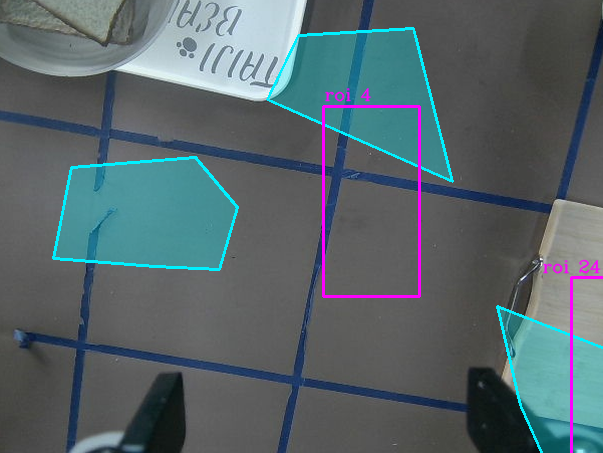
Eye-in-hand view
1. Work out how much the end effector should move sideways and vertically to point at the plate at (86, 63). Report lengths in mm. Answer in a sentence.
Centering the claw on the plate at (86, 63) means moving it 188 millimeters left and 164 millimeters up.
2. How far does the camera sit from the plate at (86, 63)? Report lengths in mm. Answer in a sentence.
The plate at (86, 63) is at a depth of 403 millimeters.
